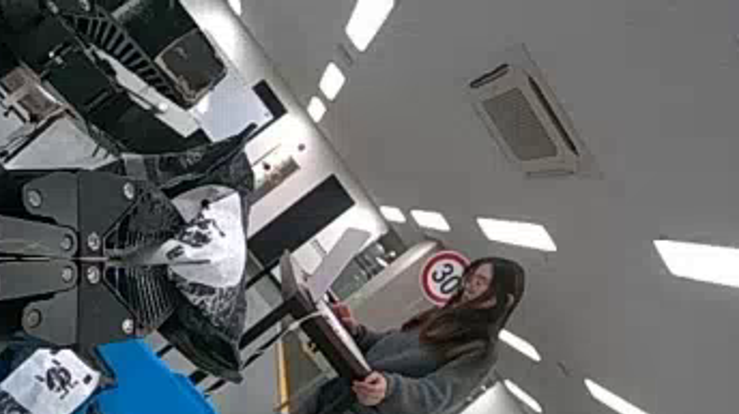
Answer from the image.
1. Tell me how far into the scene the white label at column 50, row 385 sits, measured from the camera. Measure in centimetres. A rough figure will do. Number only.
36
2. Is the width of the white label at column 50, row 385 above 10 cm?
no
